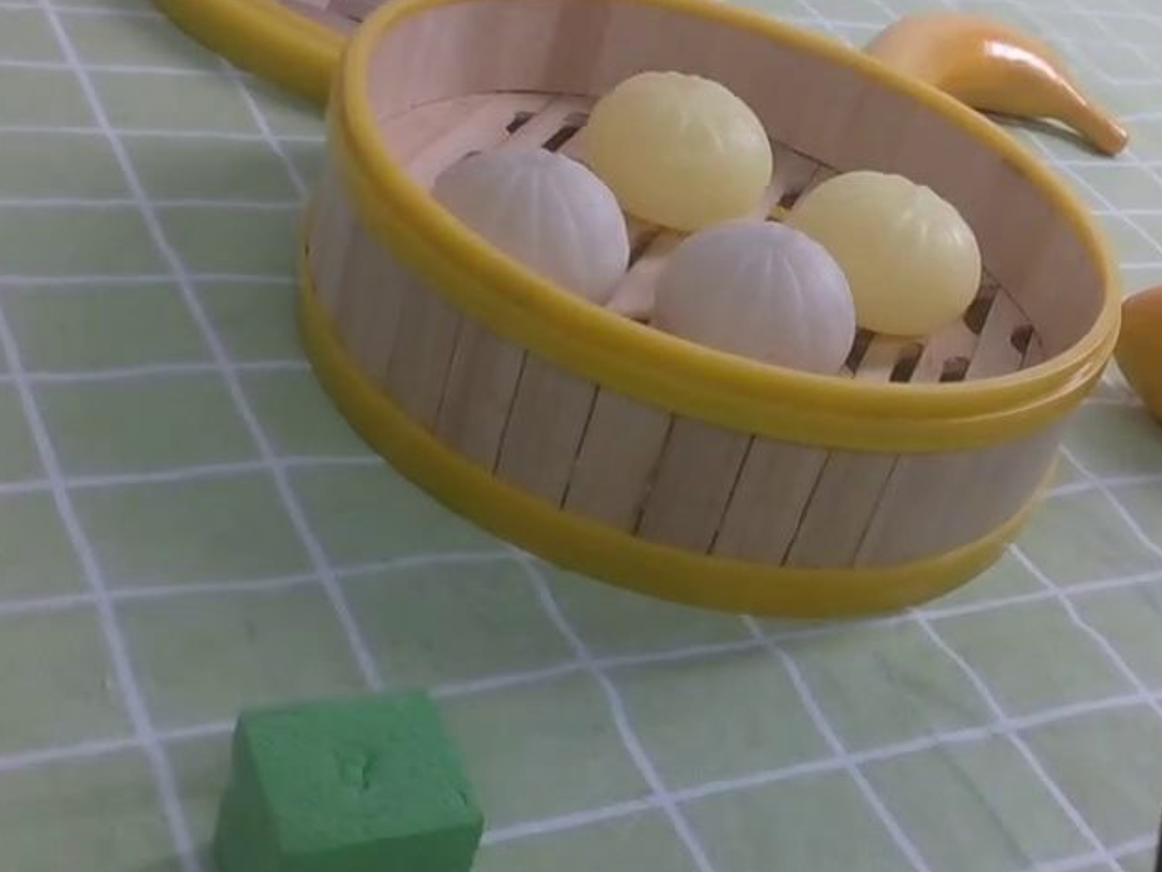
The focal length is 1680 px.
camera-to-basket at (737, 484) distance ... 0.378 m.
the basket at (737, 484) width estimate ... 0.190 m.
